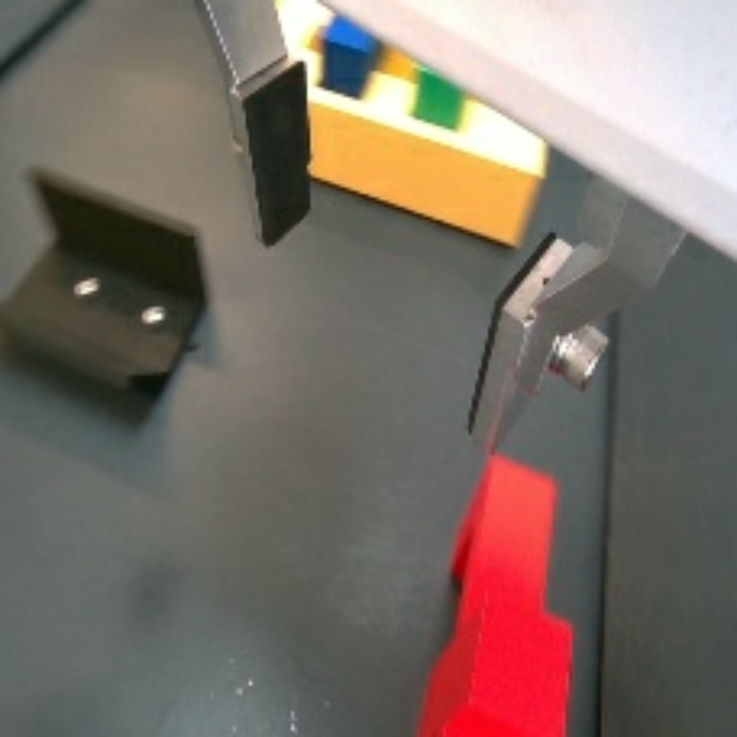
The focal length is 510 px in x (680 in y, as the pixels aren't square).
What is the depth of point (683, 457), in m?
0.275
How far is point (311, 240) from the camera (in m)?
0.381
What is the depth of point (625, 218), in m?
0.086
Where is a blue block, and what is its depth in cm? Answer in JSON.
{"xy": [350, 53], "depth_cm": 35.1}
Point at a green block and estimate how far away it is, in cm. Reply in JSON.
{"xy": [441, 101], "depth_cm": 35.2}
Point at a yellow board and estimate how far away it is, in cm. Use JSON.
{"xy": [483, 176], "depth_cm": 36.0}
